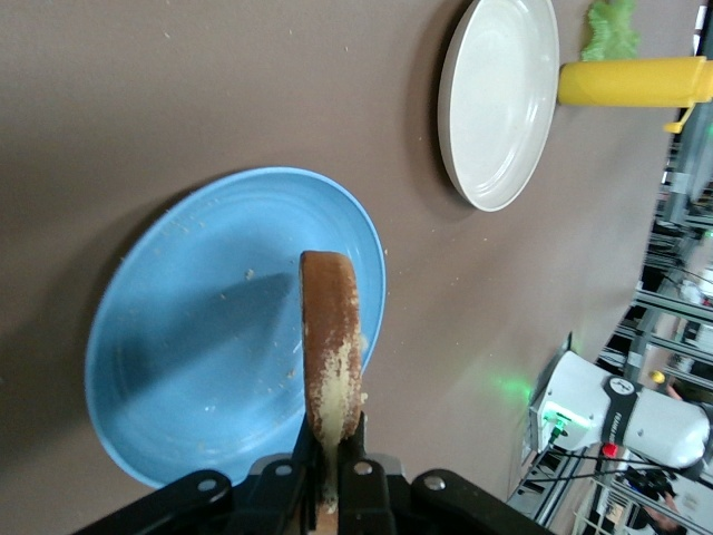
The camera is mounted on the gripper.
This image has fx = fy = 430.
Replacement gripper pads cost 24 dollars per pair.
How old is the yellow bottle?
I can't tell its age from a photo.
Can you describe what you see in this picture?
A dark gripper holds a piece of bread, seemingly a bun, over a blue plate on a brownish table, with a white plate, a yellow squeeze bottle, something leafy and green, and a white robot arm also in view.
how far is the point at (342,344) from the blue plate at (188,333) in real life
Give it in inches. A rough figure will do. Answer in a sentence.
The straight-line distance between the blue plate at (188,333) and the point at (342,344) is 5 inches.
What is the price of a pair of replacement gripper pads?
A pair costs 24 dollars.
